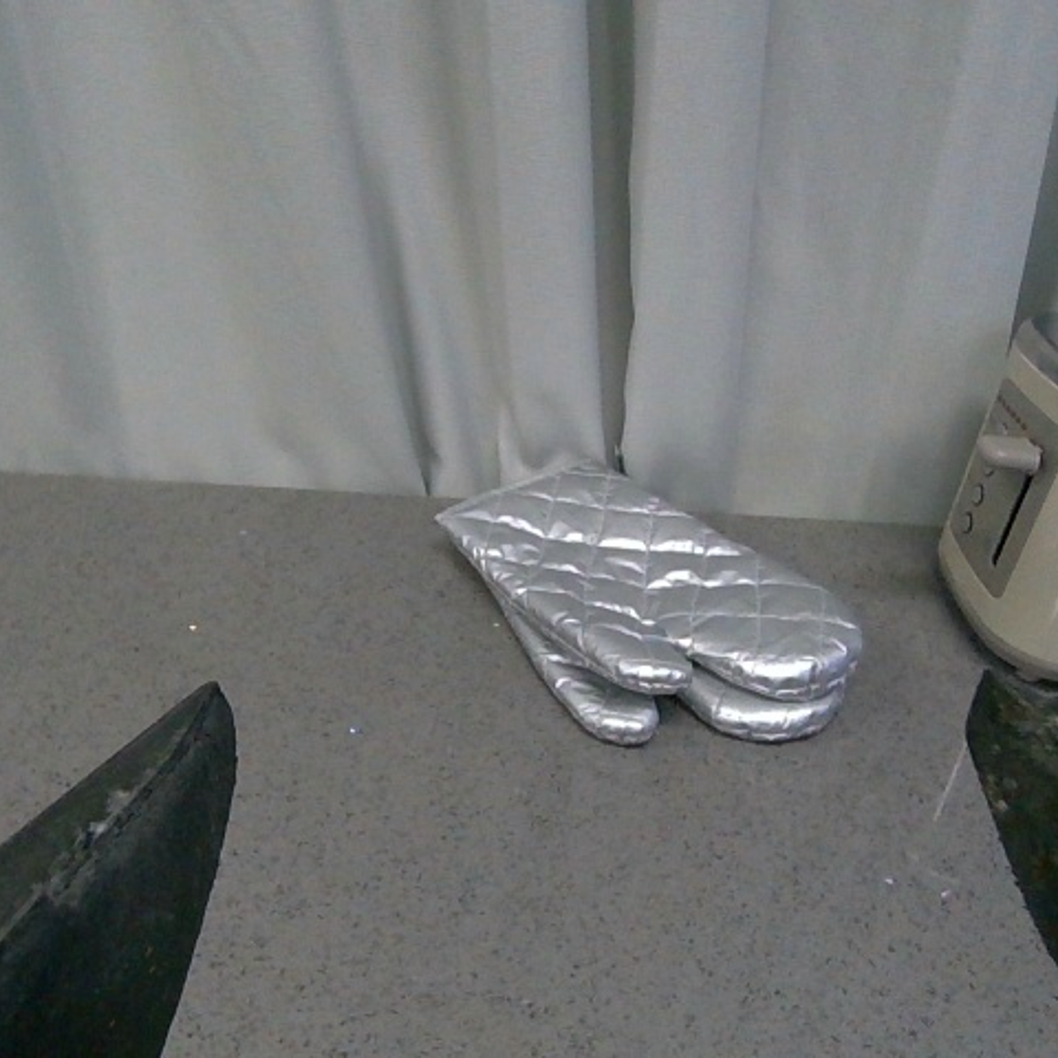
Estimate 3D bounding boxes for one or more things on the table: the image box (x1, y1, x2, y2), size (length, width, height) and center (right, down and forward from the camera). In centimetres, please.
1. silver oven mitt: [496, 597, 659, 745], [12.6, 3.2, 2.1], [2.1, 8.8, 51.5] cm

